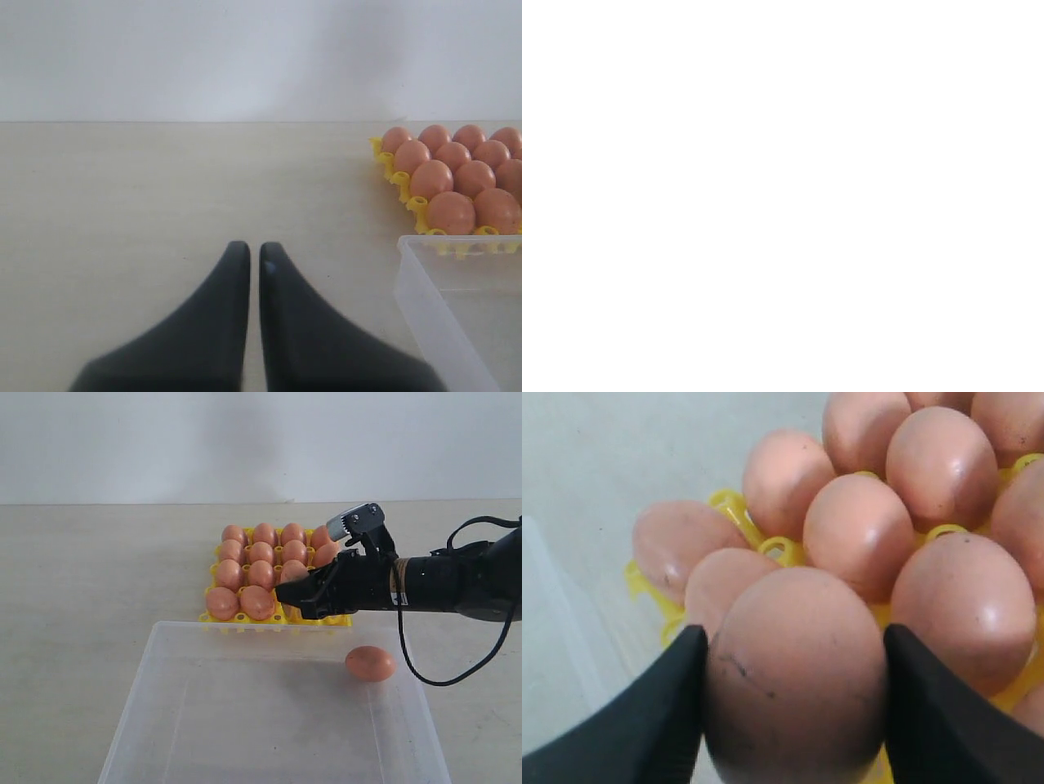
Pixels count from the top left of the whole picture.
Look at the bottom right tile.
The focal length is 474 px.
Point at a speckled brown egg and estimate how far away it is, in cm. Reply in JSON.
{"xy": [795, 689], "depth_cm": 8.7}
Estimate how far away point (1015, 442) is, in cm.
19.4
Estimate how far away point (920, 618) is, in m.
0.141
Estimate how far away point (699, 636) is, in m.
0.110
